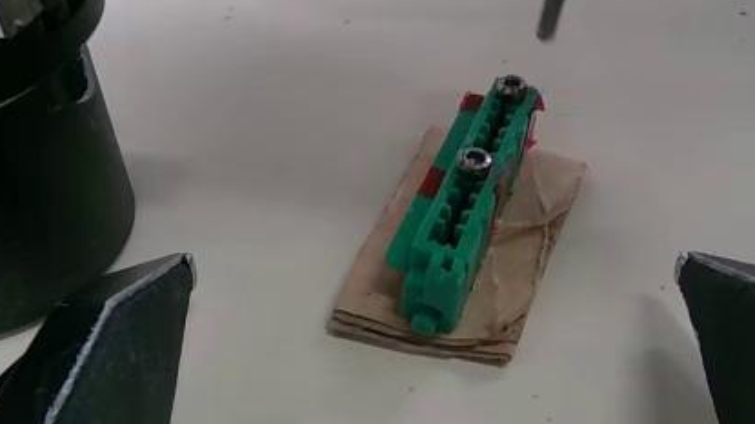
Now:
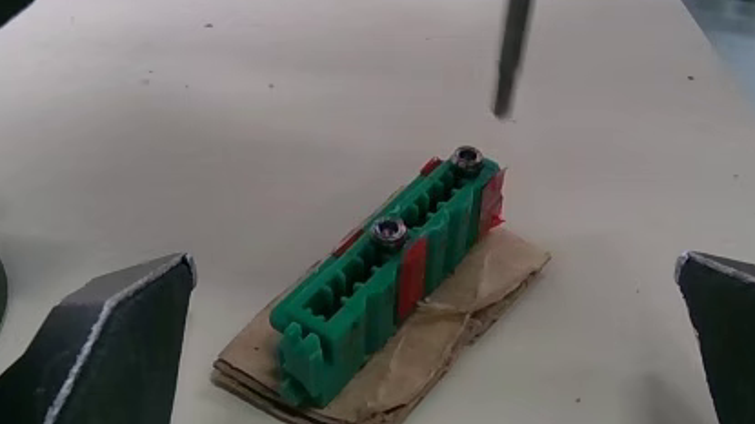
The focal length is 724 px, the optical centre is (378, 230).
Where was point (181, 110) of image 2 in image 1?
[265, 42]
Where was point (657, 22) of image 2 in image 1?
out of view
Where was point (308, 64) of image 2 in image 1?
[379, 2]
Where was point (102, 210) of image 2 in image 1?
[208, 129]
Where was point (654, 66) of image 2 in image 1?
[704, 3]
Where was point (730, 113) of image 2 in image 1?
out of view
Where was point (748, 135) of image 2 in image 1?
out of view
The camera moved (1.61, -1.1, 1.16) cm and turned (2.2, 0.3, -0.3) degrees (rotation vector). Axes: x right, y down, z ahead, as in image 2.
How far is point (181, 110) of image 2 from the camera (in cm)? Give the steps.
Same point in image 1: (265, 42)
Lens distortion: small
Without the rotation = (265, 42) rotated by (-2.2, -0.3, 0.3) degrees = (263, 71)
Disparity in x = 263 − 181 = 82 px
Pixels from centre = 263 − 378 = -115 px
Depth = (focal length × move right − pixels from centre × move ahead) ÷ disparity = (724 × 1.61 − (-115) × 1.16) ÷ 82 = (1165.64 − (-133.4)) ÷ 82 = 1299.04 ÷ 82 = 15.8 cm
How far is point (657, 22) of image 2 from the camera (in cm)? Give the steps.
Same point in image 1: out of view, so can't triangulate
Depth ≈ 19.5 cm
